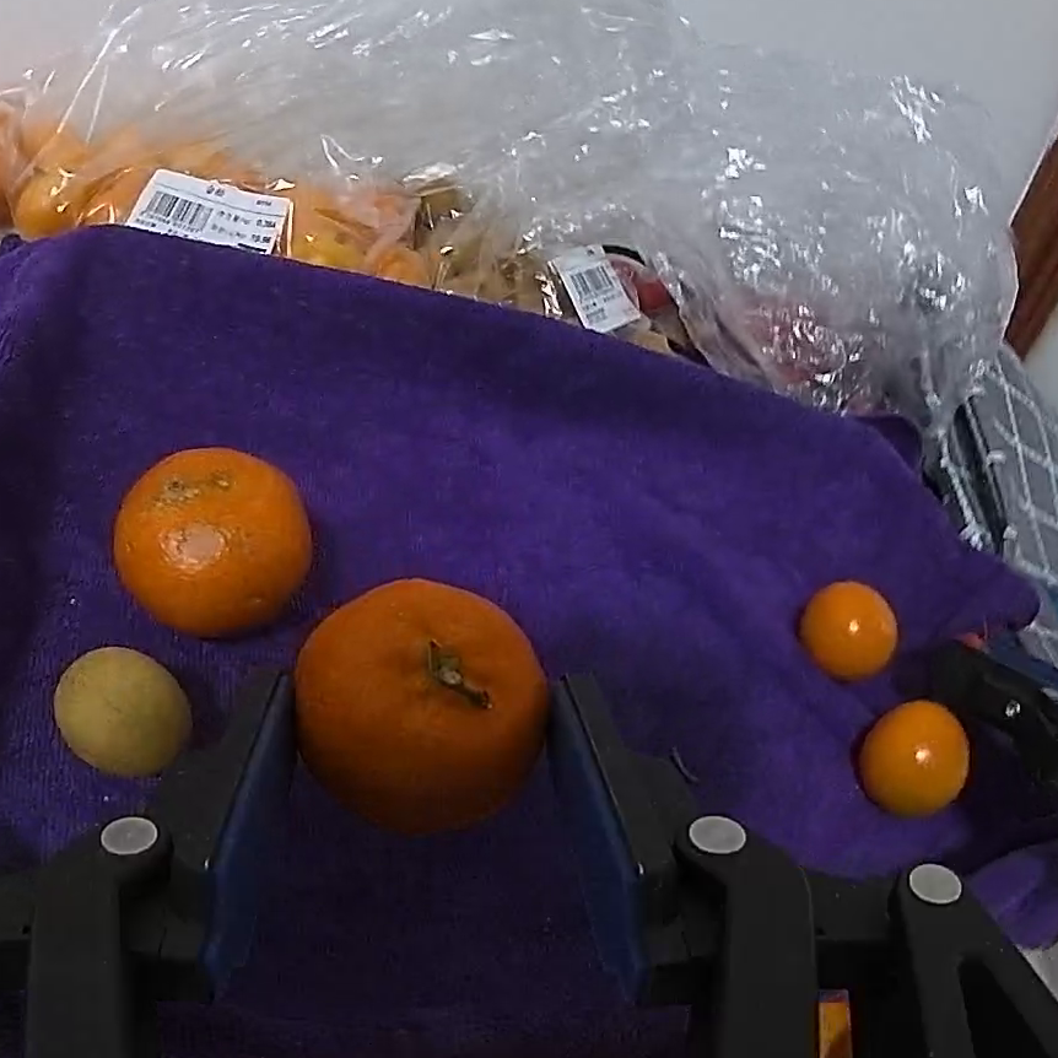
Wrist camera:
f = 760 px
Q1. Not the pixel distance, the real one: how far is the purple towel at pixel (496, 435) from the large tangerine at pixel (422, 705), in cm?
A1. 15.5

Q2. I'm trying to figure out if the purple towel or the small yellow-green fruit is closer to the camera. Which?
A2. small yellow-green fruit

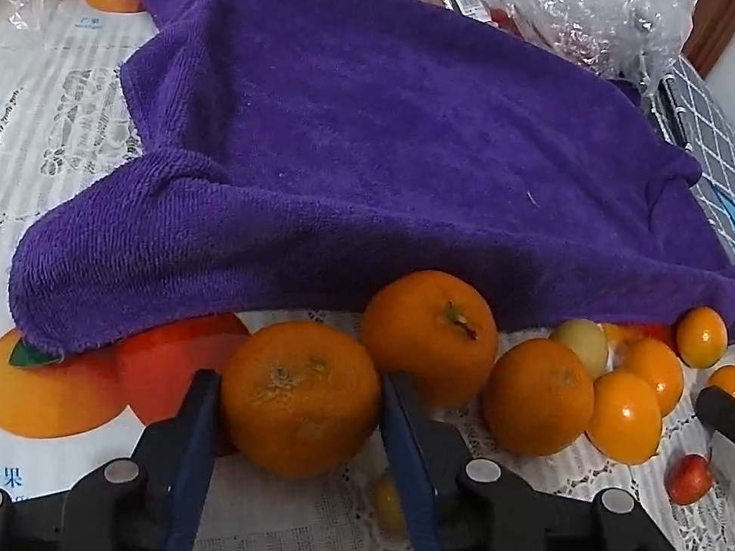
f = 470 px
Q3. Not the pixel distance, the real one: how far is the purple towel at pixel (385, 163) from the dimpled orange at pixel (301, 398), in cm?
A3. 13.2

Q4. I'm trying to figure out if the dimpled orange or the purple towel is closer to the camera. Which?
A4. dimpled orange

